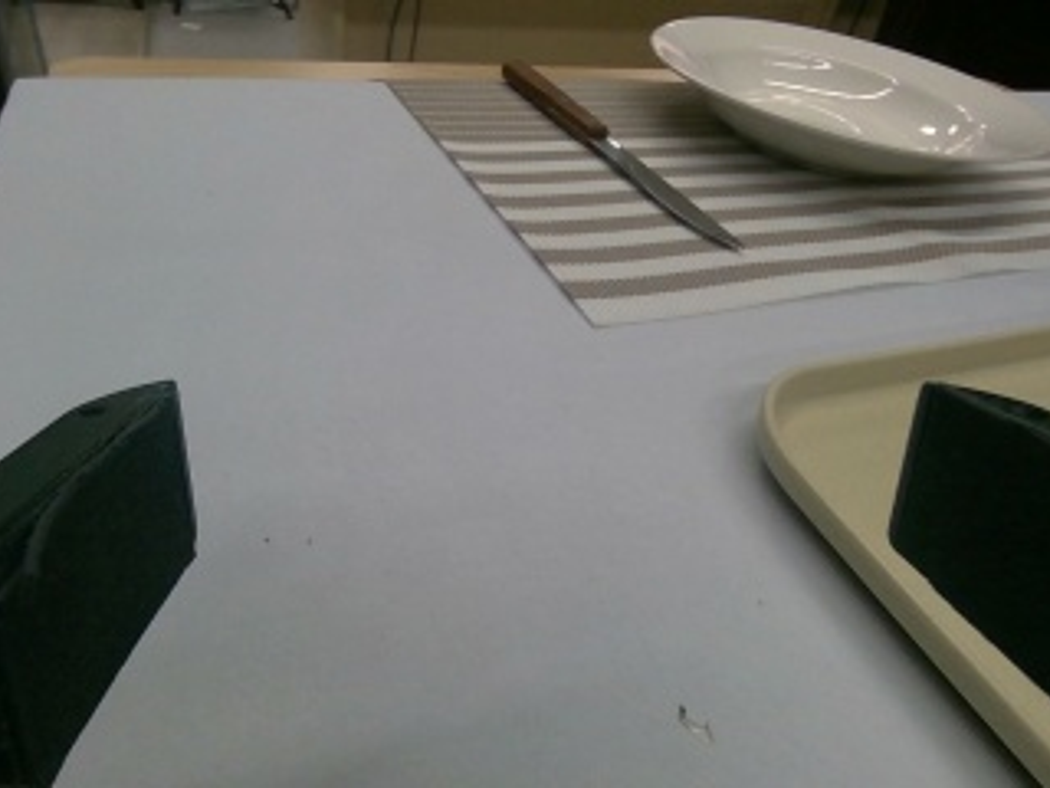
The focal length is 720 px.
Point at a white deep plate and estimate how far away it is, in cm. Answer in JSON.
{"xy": [851, 106], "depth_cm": 43.8}
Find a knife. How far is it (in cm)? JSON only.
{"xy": [526, 80], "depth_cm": 40.0}
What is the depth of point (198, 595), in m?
0.150
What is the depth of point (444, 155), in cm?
32.8
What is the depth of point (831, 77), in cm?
44.9
